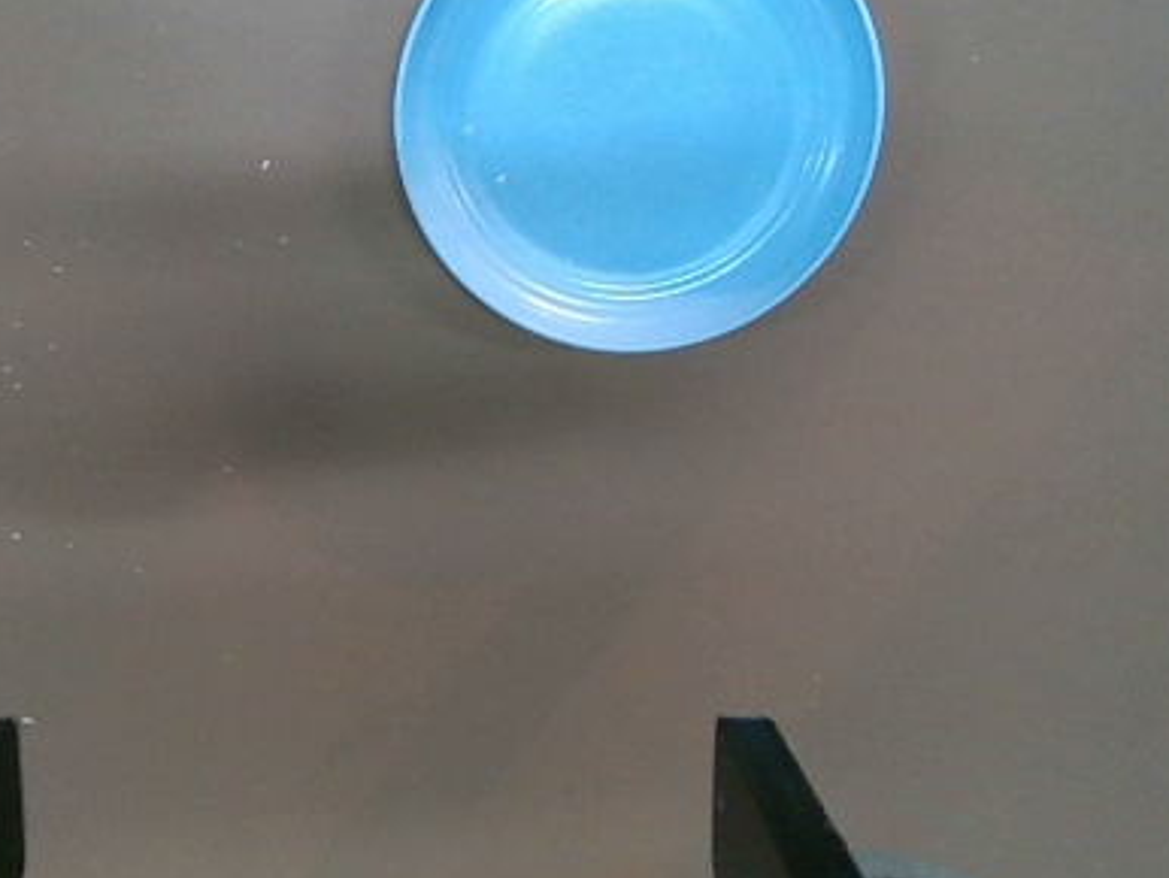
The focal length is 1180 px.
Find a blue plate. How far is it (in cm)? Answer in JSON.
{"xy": [640, 98], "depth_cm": 49.0}
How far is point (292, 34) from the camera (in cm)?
48.6
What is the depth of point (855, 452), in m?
0.544
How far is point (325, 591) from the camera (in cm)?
55.8
